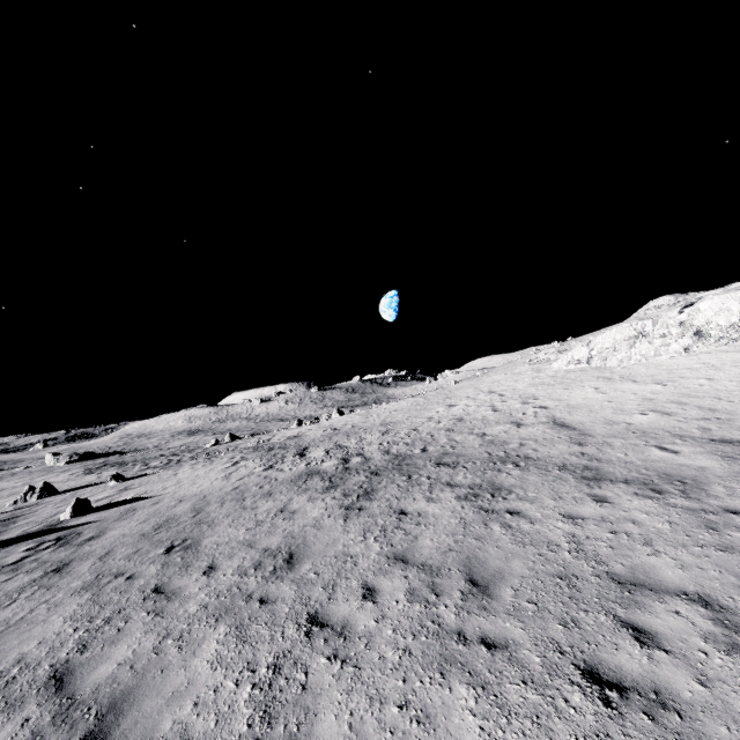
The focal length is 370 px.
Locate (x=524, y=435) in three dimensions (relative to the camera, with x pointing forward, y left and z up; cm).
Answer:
(1501, -626, -265)

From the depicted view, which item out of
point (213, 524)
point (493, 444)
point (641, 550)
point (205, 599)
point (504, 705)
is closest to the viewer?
point (504, 705)

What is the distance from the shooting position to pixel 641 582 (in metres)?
5.97

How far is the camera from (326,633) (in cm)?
591

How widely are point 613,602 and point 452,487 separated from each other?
562 centimetres

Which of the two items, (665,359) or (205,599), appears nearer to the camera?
(205,599)

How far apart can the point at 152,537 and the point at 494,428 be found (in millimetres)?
13988

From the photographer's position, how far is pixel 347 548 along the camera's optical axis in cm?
855

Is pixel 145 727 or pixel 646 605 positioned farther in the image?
pixel 646 605

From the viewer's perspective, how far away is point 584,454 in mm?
11539

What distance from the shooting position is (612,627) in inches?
205

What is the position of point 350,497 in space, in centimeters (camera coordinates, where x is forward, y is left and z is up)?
(1177, 61, -407)

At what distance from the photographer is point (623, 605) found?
557cm

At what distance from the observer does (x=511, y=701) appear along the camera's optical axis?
14.3 feet

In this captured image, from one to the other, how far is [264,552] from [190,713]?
410 centimetres

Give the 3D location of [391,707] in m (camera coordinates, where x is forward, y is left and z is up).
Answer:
(4.53, -0.26, -4.12)

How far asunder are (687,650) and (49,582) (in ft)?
42.1

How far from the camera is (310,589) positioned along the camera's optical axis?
717 cm

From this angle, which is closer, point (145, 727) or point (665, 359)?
point (145, 727)

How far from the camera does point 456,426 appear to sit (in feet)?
65.0

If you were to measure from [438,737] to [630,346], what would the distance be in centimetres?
2287

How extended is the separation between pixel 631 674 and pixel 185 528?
11.5 metres

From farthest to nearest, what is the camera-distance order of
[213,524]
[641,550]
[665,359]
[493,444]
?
[665,359]
[493,444]
[213,524]
[641,550]
